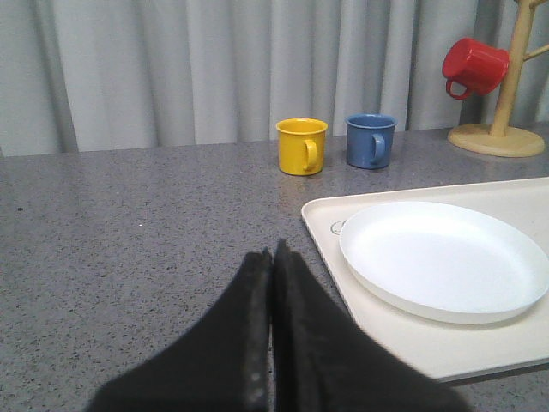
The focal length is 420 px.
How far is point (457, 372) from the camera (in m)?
0.293
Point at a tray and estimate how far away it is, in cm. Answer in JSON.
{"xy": [444, 351], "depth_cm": 31.5}
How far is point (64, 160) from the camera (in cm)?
70.3
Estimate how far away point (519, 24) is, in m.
0.665
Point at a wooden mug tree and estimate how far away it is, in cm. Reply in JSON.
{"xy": [498, 139], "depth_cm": 73.3}
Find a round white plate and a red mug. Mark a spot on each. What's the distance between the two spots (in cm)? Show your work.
Round white plate: at (443, 262), depth ≈ 41.8 cm
Red mug: at (475, 64), depth ≈ 65.5 cm
Gap in the image plane ≈ 30.0 cm
Depth gap = 65.5 - 41.8 = 23.7 cm
Total distance = √(gap in the image plane² + depth gap²) = √(30.0² + 23.7²) = 38.2 cm
